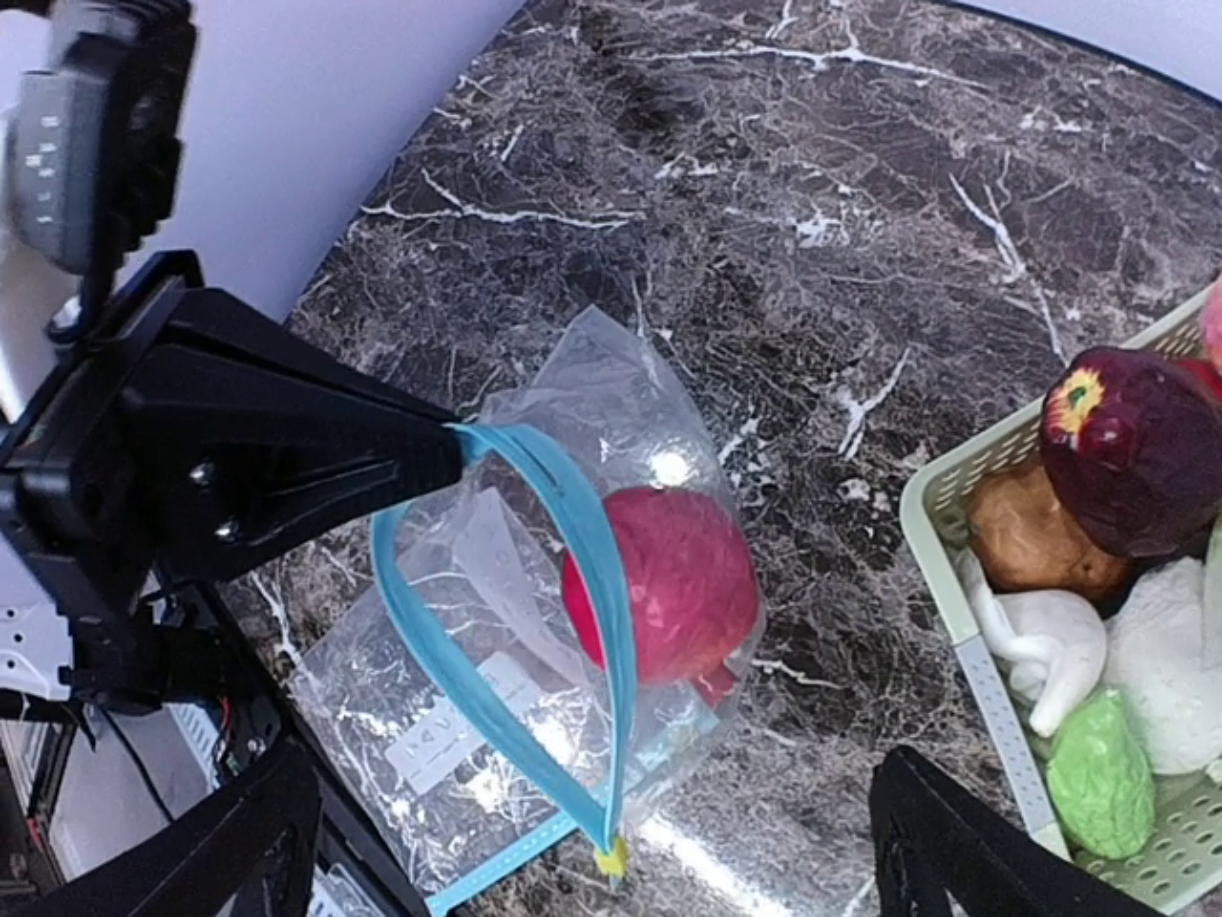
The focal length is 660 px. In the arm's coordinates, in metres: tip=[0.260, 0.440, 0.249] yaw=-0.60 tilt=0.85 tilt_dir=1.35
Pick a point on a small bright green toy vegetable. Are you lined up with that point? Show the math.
Small bright green toy vegetable: pixel (1100, 782)
Spot straight below the gripper: (782, 703)
Offset right in the image: about 0.124 m
Offset up in the image: about -0.033 m
Image right, in the arm's axes = (cos(yaw), sin(yaw)) = (cos(-0.60), sin(-0.60)) = (0.825, -0.565)
Image up, in the arm's axes = (-sin(yaw), cos(yaw)) = (0.565, 0.825)
Move = offset right * image right + offset up * image up = 0.124 * (0.825, -0.565) + (-0.033) * (0.565, 0.825) = (0.084, -0.097) m
New position = tip + move = (0.260, 0.440) + (0.084, -0.097) = (0.344, 0.343) m
Distance to move = sqrt(0.084^2 + (-0.097)^2) = 0.128 m
Lined up (within 0.02 m)? 0.128 >= 0.02, so no
